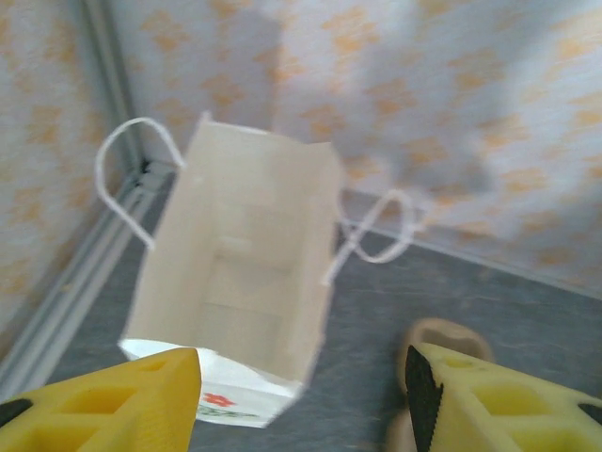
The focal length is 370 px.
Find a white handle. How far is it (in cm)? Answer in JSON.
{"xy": [122, 129], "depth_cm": 53.9}
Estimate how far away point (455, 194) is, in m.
0.547
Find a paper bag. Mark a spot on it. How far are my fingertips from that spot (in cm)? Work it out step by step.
Where the fingertips would meet: pixel (301, 364), depth ≈ 9.4 cm
Paper bag: pixel (230, 286), depth ≈ 51.5 cm
Ahead = object depth − fingertip depth = 51.5 − 9.4 = 42.1 cm
Right of the fingertips ≈ -9.2 cm
Down from the fingertips ≈ 4.8 cm
Total distance = √(ahead² + right² + down²) = √(42.1² + (-9.2)² + 4.8²) = 43.4 cm
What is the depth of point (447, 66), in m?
0.404
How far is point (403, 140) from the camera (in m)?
0.493
